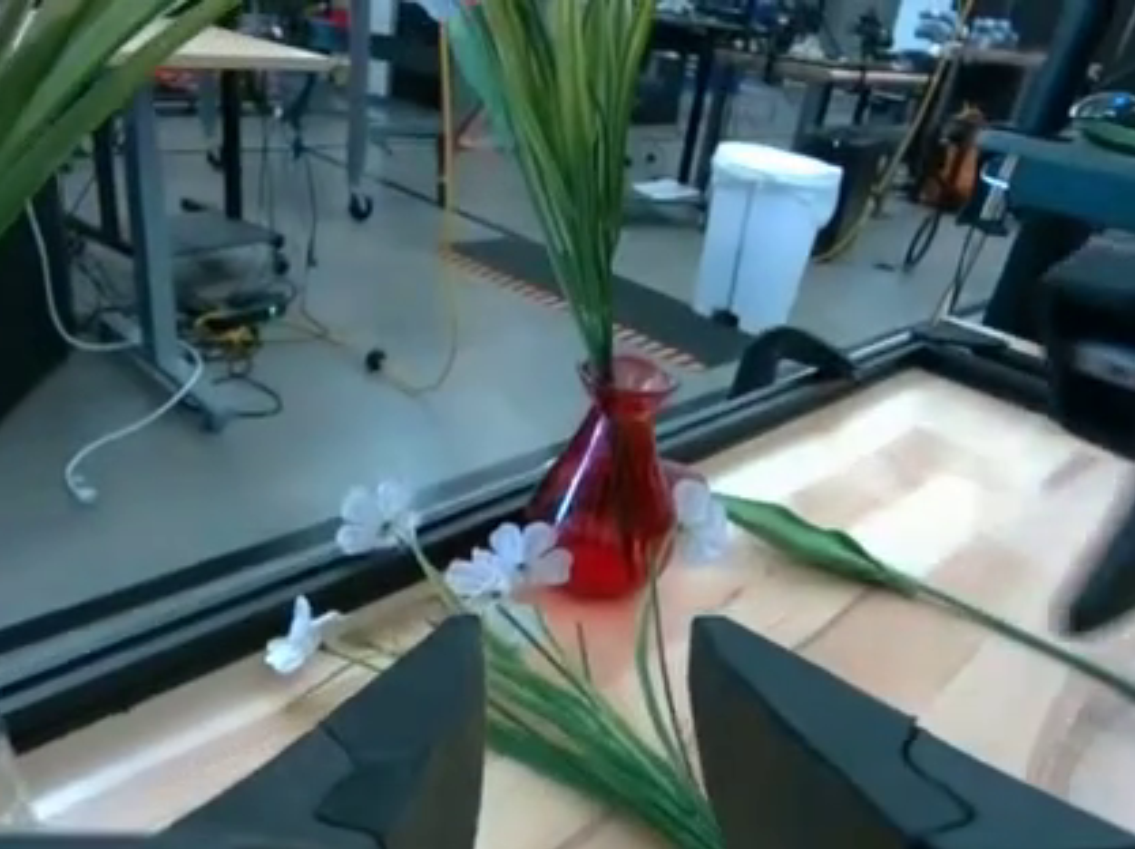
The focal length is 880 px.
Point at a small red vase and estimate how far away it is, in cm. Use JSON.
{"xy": [602, 499], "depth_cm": 38.1}
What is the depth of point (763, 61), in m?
4.590
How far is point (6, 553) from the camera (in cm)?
169.2
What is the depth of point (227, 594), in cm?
34.3
